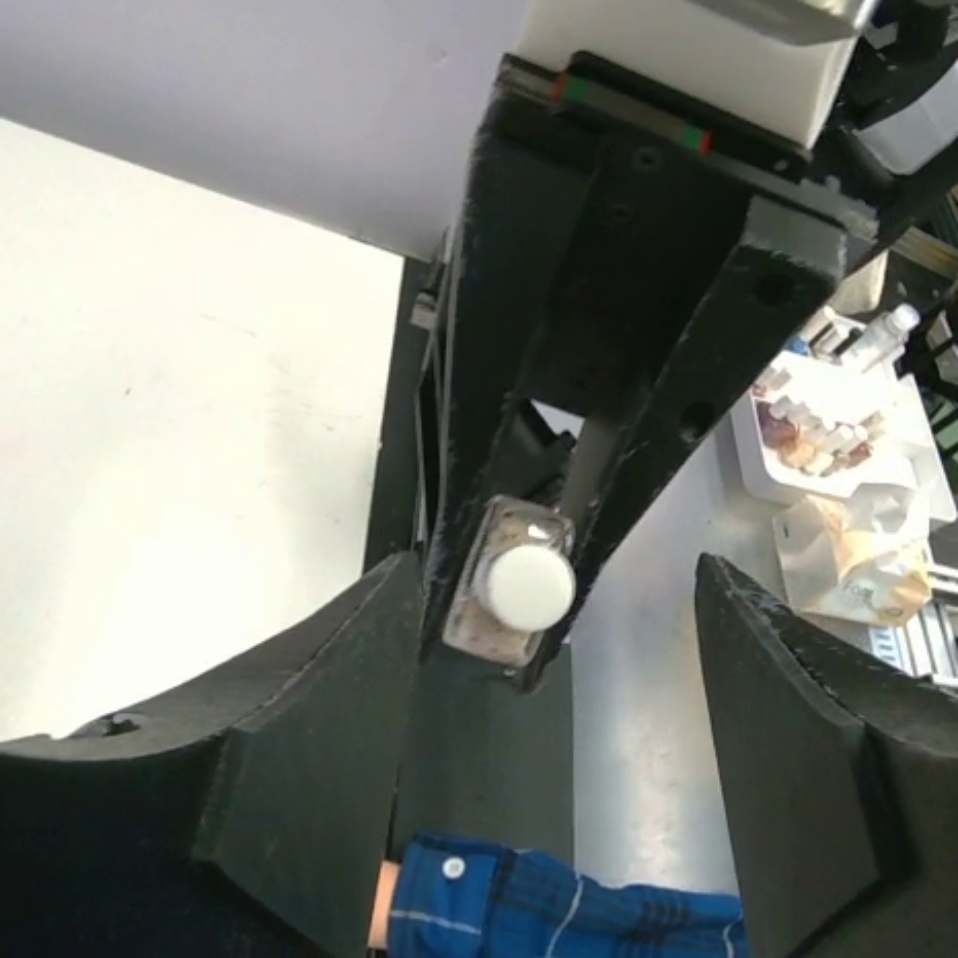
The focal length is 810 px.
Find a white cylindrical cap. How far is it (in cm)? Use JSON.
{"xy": [527, 582], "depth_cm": 14.9}
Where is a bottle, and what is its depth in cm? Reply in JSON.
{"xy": [887, 332], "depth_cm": 89.9}
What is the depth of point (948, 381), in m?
2.175
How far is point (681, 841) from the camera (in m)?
0.591
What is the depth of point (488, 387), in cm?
17.1
